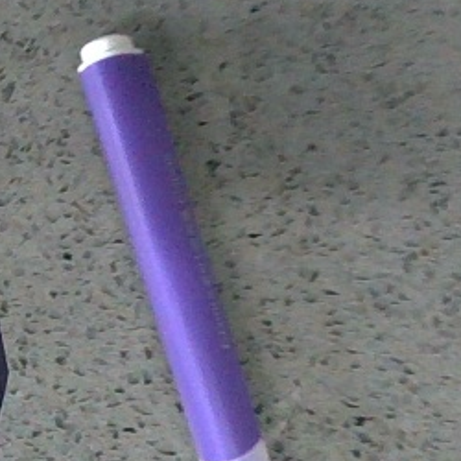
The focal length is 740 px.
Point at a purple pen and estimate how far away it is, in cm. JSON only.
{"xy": [117, 72], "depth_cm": 15.7}
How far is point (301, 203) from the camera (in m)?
0.170
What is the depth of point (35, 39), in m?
0.171
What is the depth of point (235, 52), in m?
0.171
